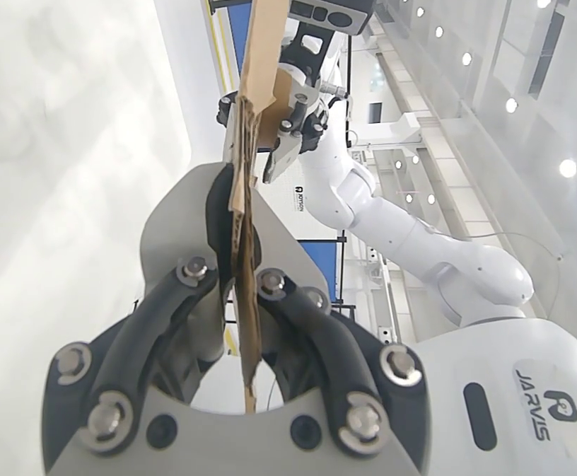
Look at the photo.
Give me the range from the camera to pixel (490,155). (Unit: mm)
5395 millimetres
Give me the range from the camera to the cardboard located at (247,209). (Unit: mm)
110 millimetres
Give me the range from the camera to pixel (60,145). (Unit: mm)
317 millimetres
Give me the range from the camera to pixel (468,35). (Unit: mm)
5366 millimetres
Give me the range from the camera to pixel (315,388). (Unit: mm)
74 millimetres
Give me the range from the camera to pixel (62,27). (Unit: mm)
301 millimetres
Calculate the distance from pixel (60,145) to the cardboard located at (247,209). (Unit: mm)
320 millimetres
